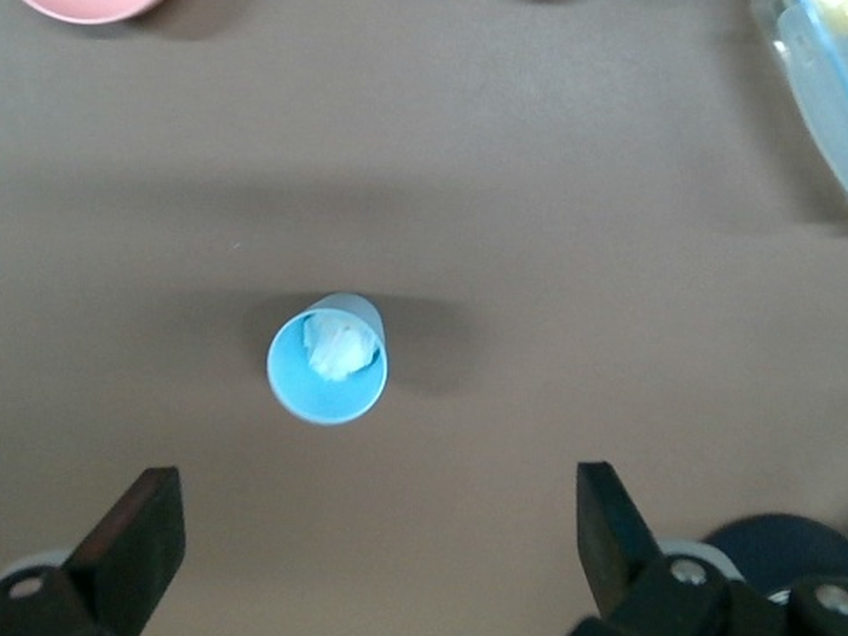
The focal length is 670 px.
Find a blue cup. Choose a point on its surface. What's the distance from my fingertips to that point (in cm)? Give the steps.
Where the fingertips would meet: at (381, 472), depth ≈ 16.4 cm
Blue cup: at (319, 399), depth ≈ 45.6 cm
Forward = object depth − fingertip depth = 45.6 − 16.4 = 29.2 cm
Right of the fingertips ≈ -6.1 cm
Down from the fingertips ≈ 5.7 cm
Straight-line distance = √(forward² + right² + down²) = √(29.2² + (-6.1)² + 5.7²) = 30.4 cm
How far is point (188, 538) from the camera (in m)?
0.540
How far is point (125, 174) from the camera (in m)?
0.488
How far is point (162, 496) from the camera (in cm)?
13.8
